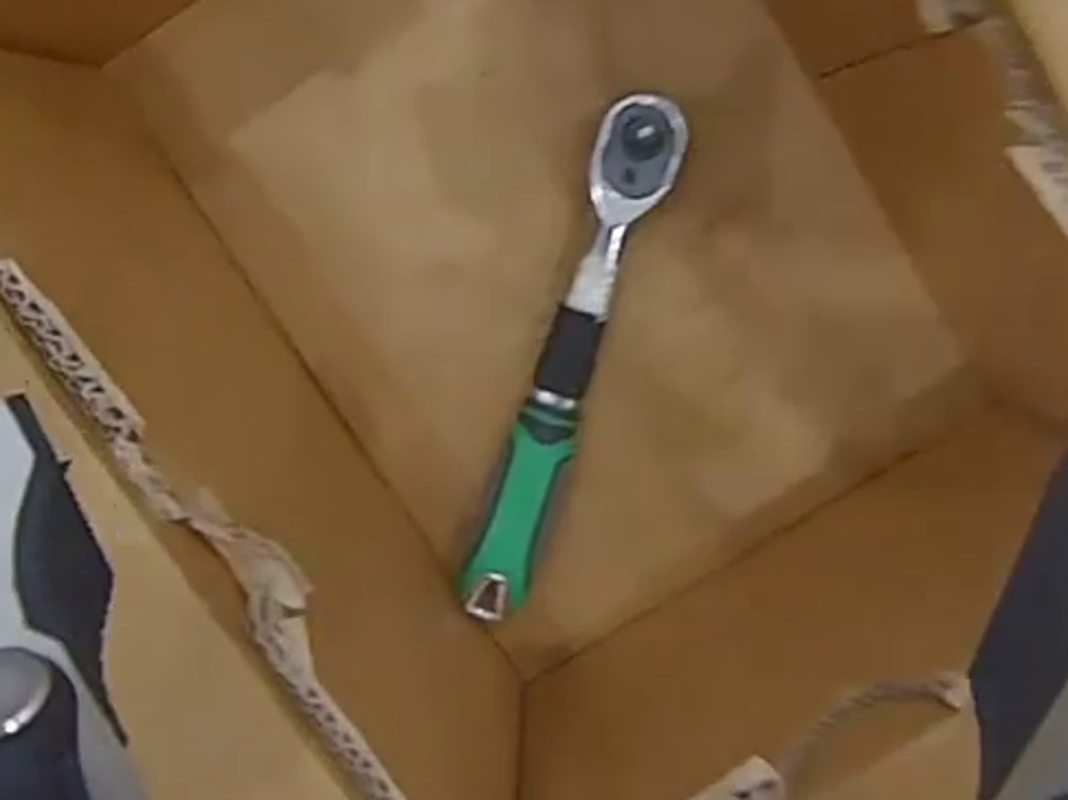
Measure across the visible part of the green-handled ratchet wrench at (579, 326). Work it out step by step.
Physical span ≈ 20.7 cm
Endpoints: (482, 620), (657, 95)
Span in pixels = √((657 − 482)² + (620 − 95)²) = 553 px
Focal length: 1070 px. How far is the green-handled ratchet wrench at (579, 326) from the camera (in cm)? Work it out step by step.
Depth = focal length × physical span / span in pixels = 1070 × 20.7 / 553 = 40.1 cm
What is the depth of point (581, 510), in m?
0.41
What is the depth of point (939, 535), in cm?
34.9
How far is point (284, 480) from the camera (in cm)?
32.9
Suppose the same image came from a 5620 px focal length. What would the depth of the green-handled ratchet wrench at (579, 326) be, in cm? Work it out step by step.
Depth = focal length × physical span / span in pixels = 5620 × 20.7 / 553 = 210.4 cm
